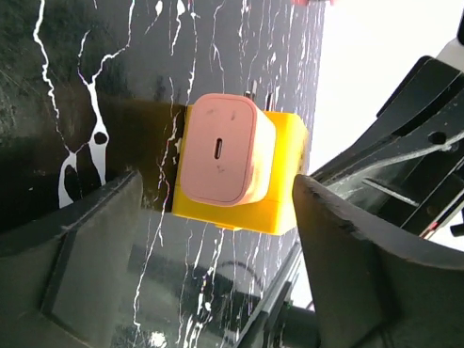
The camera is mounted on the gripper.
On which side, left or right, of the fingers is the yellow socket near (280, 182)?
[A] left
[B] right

B

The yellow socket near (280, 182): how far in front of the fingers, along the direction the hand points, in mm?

11 millimeters

